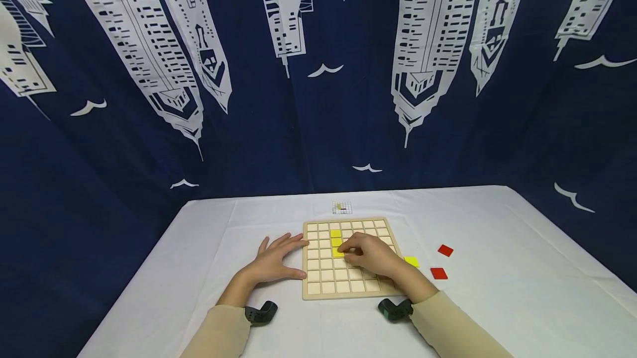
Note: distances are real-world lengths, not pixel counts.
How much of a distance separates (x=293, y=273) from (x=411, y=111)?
0.485 m

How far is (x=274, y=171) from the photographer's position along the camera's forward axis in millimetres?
682

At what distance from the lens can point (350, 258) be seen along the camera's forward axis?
49.6 cm

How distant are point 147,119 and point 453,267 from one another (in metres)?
0.781

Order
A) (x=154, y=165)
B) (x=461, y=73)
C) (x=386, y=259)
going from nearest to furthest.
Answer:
(x=386, y=259) < (x=461, y=73) < (x=154, y=165)

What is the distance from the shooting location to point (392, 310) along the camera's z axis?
0.415 m

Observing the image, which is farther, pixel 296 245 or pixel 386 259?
pixel 296 245

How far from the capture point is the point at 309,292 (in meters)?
0.474

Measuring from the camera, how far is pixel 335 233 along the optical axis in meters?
0.596

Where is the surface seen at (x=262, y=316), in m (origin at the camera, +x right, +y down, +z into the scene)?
(-0.087, 0.266, 0.415)

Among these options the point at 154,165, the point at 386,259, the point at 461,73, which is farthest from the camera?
the point at 154,165

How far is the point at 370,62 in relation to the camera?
1.671ft

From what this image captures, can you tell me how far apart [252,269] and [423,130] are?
532 millimetres

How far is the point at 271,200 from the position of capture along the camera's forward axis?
2.423 feet

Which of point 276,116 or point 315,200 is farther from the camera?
point 315,200

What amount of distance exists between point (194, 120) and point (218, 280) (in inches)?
16.71

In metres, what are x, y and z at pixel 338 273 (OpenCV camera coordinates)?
(0.057, 0.223, 0.508)

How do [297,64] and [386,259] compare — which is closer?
[386,259]

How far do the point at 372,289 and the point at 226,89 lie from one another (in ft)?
1.811

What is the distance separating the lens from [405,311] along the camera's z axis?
1.311ft

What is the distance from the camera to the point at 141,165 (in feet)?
1.918

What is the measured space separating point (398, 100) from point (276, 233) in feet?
1.537

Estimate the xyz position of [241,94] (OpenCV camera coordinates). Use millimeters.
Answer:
(-156, -208, 522)
